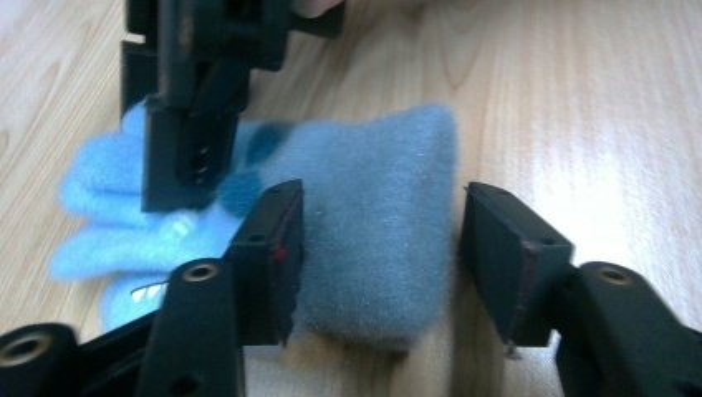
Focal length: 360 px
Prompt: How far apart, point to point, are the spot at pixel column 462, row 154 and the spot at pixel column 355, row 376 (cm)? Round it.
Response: 8 cm

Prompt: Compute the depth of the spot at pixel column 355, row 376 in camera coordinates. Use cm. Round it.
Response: 10 cm

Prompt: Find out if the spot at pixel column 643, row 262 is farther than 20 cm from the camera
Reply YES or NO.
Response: NO

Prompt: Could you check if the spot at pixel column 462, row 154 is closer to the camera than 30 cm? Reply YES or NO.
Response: YES

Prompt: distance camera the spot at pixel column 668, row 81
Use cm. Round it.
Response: 12 cm

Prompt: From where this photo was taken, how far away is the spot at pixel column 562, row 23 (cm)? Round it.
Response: 14 cm

